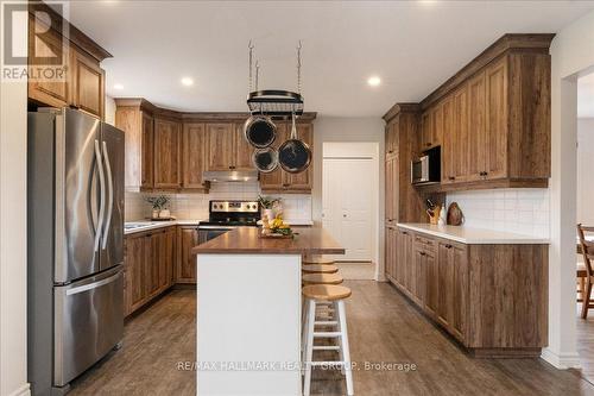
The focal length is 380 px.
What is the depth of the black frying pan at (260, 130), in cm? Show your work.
Edges: (243, 132), (276, 132)
Physical span ~ 26.7 cm
Apparent span = 276 - 243 = 33 px
Distance = focal length * physical span / apparent span = 380 * 26.7 / 33 = 307.5 cm
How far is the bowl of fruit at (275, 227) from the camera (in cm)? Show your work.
Edges: (261, 232), (292, 232)
Physical span ~ 25.3 cm
Apparent span = 292 - 261 = 31 px
Distance = focal length * physical span / apparent span = 380 * 25.3 / 31 = 310.1 cm
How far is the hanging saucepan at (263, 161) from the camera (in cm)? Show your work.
Edges: (252, 160), (278, 160)
Physical span ~ 22.5 cm
Apparent span = 278 - 252 = 26 px
Distance = focal length * physical span / apparent span = 380 * 22.5 / 26 = 328.8 cm
